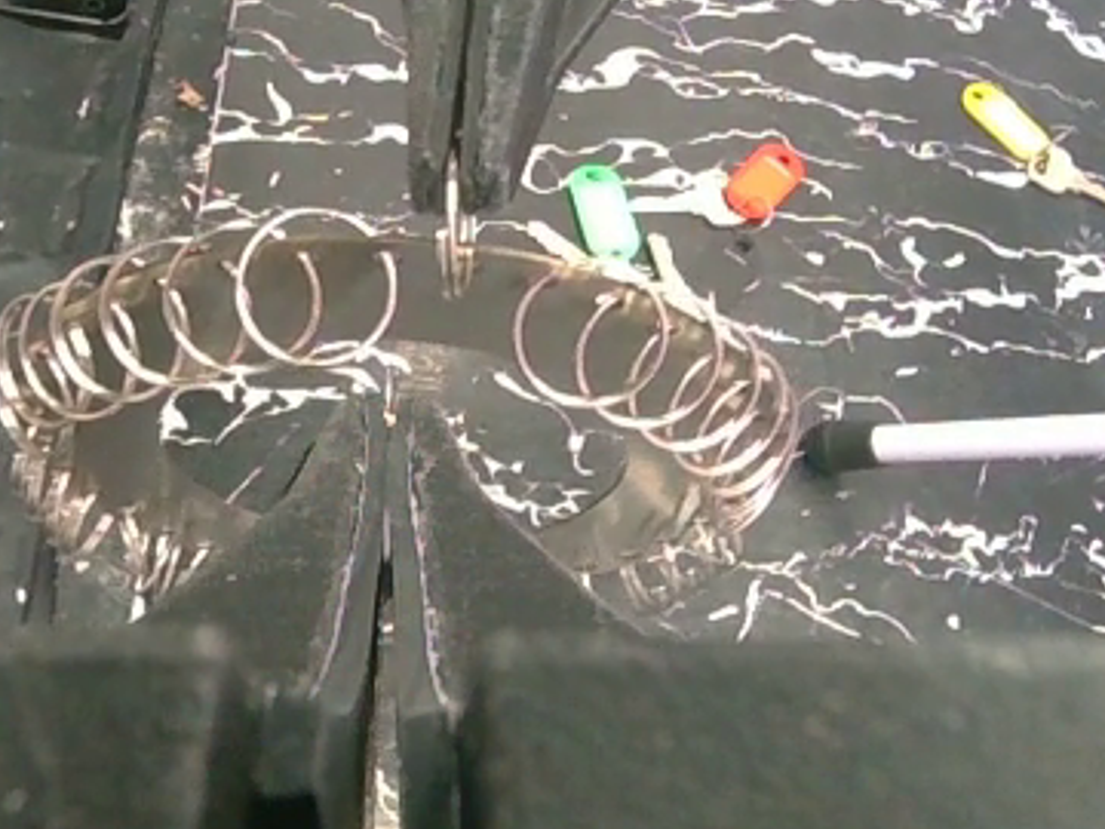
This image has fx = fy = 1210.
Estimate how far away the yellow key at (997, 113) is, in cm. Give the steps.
Actual size ≈ 4.6 cm
Edges: (969, 85), (1039, 155)
Size in pixels = √((1039 - 969)² + (155 - 85)²) = 99 px
Depth = focal length · actual size / size in pixels = 1210 · 4.6 / 99 = 56.2 cm
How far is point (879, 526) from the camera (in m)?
0.448
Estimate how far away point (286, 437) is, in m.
0.424
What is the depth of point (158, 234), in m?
0.465
